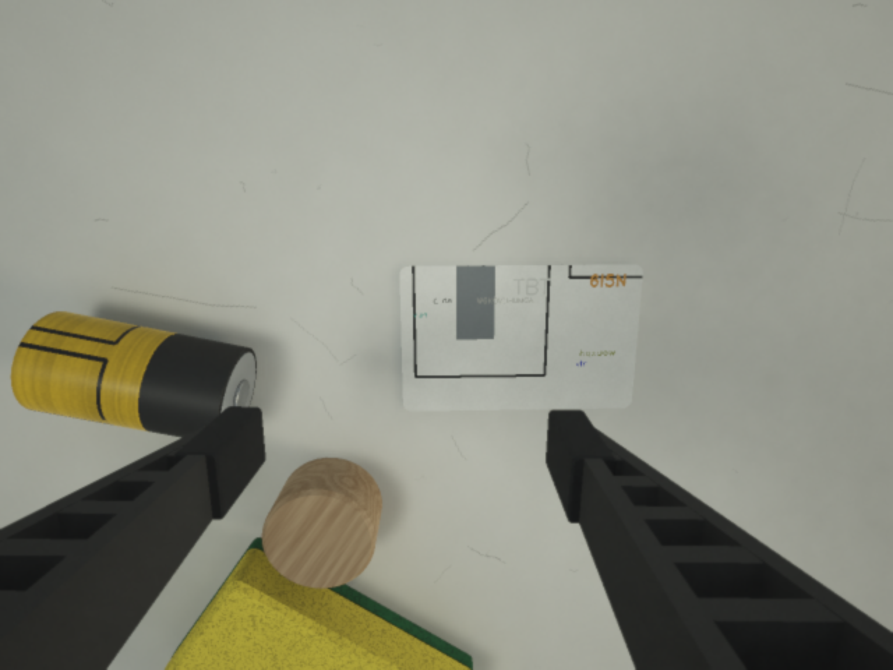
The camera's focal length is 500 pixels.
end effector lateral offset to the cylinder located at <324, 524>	32 millimetres left
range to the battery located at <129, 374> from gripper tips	90 millimetres
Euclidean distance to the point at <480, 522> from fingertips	95 millimetres
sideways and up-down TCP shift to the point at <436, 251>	6 millimetres right; 40 millimetres up
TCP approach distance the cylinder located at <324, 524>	36 millimetres
